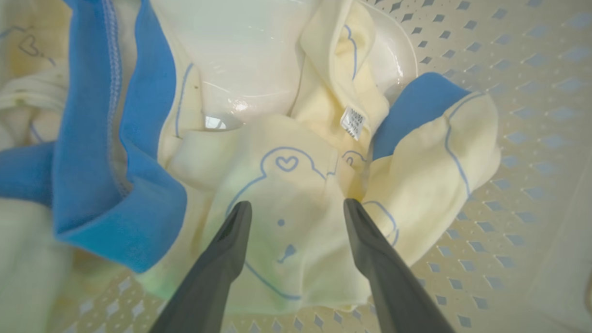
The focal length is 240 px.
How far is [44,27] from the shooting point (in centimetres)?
12.3

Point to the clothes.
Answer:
(294, 188)

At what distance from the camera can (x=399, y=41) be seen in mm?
192

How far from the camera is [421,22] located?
18.9cm

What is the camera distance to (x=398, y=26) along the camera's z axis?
0.617 ft
